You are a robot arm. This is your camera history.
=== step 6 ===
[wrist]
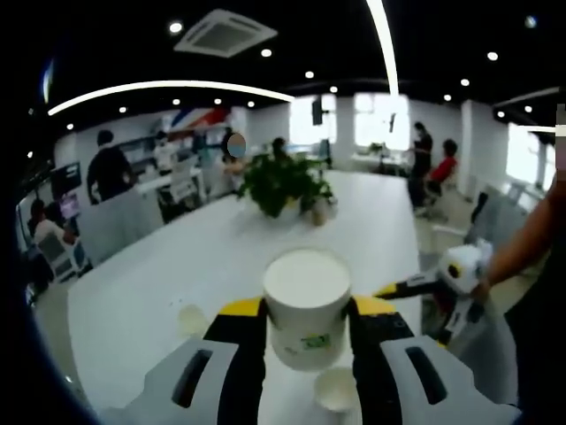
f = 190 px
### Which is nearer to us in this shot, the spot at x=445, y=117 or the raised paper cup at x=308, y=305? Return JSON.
{"result": "raised paper cup at x=308, y=305"}

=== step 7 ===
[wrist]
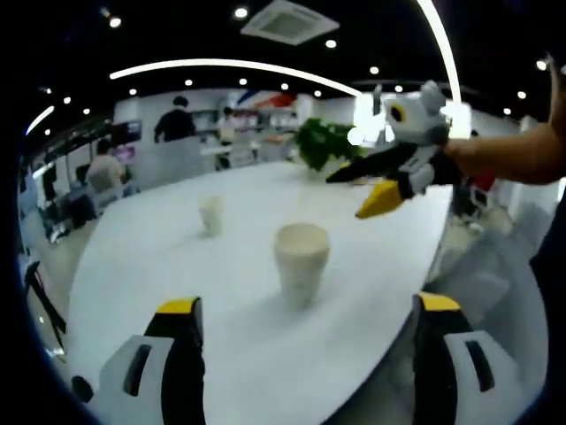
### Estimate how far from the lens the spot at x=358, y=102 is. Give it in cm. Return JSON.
{"result_cm": 499}

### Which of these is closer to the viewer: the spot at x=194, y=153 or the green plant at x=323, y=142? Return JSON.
{"result": "green plant at x=323, y=142"}

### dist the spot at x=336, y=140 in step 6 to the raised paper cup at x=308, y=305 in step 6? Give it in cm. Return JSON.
{"result_cm": 567}

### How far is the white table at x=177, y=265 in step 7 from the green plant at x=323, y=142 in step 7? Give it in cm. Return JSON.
{"result_cm": 68}

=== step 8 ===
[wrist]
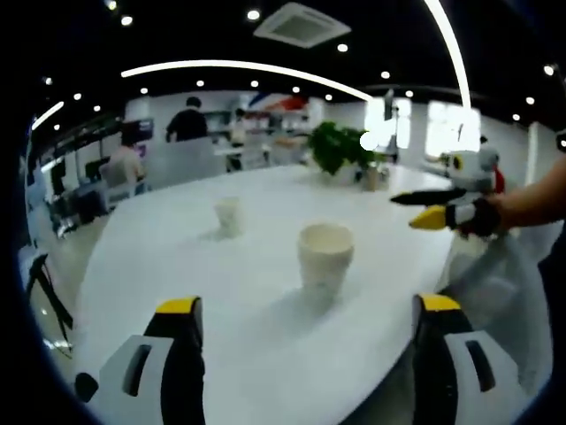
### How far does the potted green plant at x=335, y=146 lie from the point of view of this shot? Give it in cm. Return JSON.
{"result_cm": 74}

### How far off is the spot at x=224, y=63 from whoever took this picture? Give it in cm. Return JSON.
{"result_cm": 251}

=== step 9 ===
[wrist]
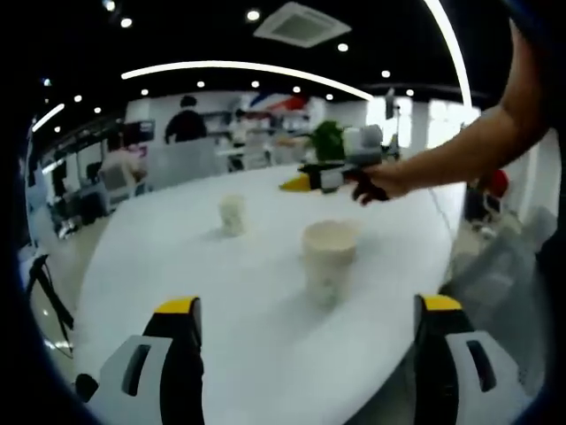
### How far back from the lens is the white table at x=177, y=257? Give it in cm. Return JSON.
{"result_cm": 34}

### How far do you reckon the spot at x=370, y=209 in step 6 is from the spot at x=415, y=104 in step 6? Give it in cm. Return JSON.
{"result_cm": 490}

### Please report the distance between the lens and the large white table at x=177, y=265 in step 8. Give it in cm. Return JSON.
{"result_cm": 32}

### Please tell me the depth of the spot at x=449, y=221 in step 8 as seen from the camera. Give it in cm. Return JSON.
{"result_cm": 18}

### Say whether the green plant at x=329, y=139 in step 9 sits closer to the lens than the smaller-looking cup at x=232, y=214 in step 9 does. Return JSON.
{"result": false}

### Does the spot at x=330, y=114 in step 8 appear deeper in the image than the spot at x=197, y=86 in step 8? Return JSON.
{"result": true}

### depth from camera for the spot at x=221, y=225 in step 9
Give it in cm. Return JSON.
{"result_cm": 48}

